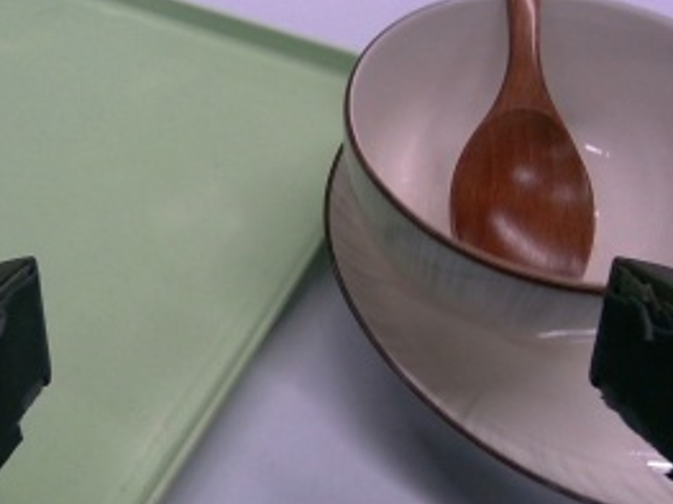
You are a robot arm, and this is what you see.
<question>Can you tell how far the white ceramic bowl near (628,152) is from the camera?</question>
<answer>7.8 in.</answer>
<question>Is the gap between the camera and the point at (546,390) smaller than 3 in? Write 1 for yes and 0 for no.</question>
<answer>0</answer>
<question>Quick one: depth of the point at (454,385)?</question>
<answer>7.1 in.</answer>
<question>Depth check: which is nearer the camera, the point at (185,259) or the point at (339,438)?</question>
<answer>The point at (339,438).</answer>
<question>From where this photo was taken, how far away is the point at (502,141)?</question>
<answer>7.0 in.</answer>
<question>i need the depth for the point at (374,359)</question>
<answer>7.6 in.</answer>
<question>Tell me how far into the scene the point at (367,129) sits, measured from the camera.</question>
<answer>6.7 in.</answer>
